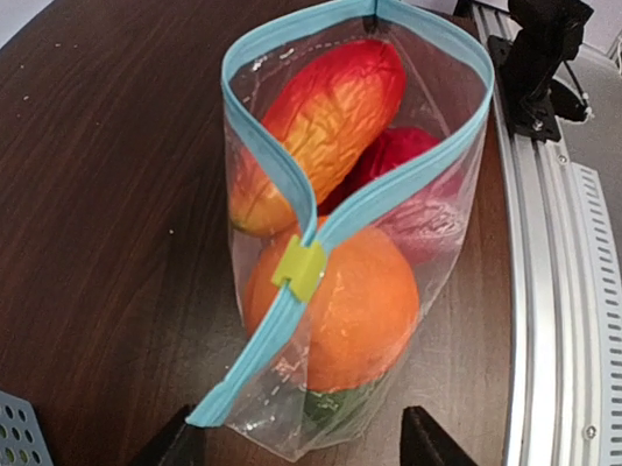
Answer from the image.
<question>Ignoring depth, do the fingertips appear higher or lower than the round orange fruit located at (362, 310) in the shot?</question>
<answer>lower</answer>
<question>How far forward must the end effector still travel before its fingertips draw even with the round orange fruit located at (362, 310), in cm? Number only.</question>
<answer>4.7</answer>
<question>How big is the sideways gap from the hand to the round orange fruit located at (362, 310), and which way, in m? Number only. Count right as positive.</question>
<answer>0.021</answer>
